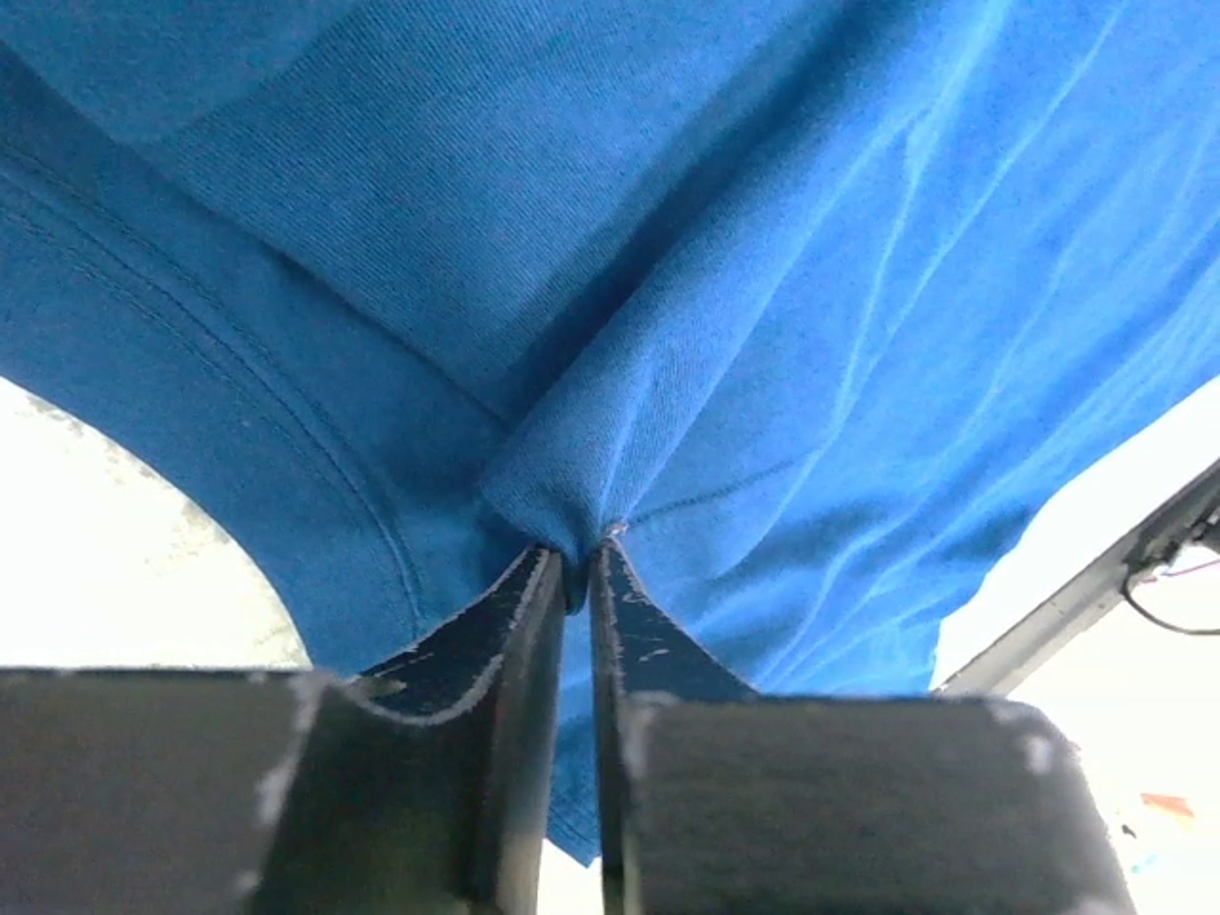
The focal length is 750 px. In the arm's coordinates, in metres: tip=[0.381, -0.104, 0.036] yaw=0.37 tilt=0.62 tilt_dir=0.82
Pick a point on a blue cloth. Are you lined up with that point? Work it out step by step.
Blue cloth: pixel (790, 286)
Spot straight below the gripper: (529, 495)
Offset right in the image ≈ 0.059 m
Offset up in the image ≈ 0.039 m
Image right, in the arm's axes = (cos(yaw), sin(yaw)) = (cos(0.37), sin(0.37)) = (0.932, 0.362)
Image up, in the arm's axes = (-sin(yaw), cos(yaw)) = (-0.362, 0.932)
Move = offset right * image right + offset up * image up = 0.059 * (0.932, 0.362) + 0.039 * (-0.362, 0.932) = (0.041, 0.058) m
Goal = tip + move = (0.381, -0.104) + (0.041, 0.058) = (0.422, -0.046) m
Distance to move = sqrt(0.041^2 + 0.058^2) = 0.071 m
Lined up (within 0.02 m)? 0.071 >= 0.02, so no
